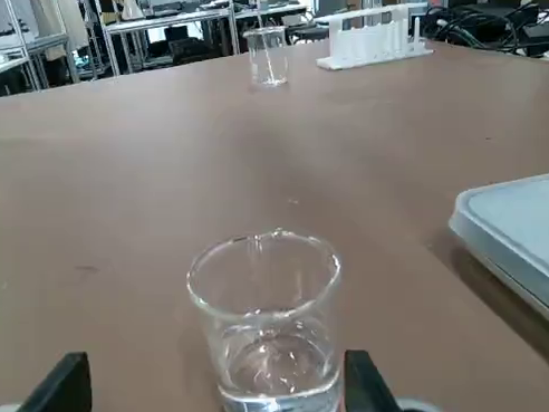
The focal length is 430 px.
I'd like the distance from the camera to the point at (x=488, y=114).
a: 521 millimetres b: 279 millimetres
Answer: a
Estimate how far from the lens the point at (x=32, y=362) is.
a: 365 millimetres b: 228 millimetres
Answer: b
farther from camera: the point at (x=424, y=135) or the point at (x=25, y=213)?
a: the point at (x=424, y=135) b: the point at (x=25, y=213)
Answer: a
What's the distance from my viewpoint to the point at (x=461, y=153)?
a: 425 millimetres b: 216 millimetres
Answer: a
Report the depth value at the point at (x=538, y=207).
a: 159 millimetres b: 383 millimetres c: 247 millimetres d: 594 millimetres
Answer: c
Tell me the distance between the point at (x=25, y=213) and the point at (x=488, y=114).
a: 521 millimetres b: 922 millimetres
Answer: a
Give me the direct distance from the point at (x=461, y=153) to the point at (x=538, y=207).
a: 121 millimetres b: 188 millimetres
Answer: b
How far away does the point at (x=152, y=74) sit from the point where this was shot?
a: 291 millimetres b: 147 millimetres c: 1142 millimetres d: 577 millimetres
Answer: c
